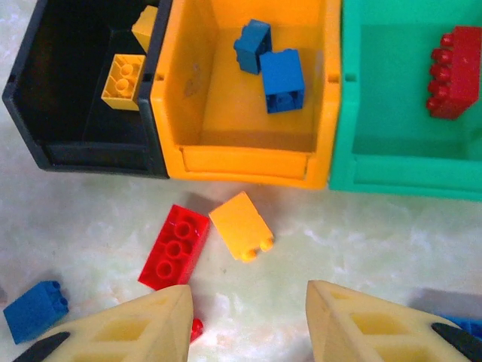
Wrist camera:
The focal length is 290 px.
**Suppose two copies of the green bin at [392, 173] slid sideways at the same speed in opposite directions. Which way, left or right, is the one that exits the photo first going?**
right

**Measuring the red brick at [452, 72]'s sideways offset from the gripper along the camera's right-to-left axis, is it positive or negative?**
negative

**If the robot kept only the right half of the image, would the part of the green bin at [392, 173] still be visible?**
yes

**If a crop box centered on the red brick at [452, 72] were slid until it was centered on the red lego at [175, 246], would it slide left or right?**
left

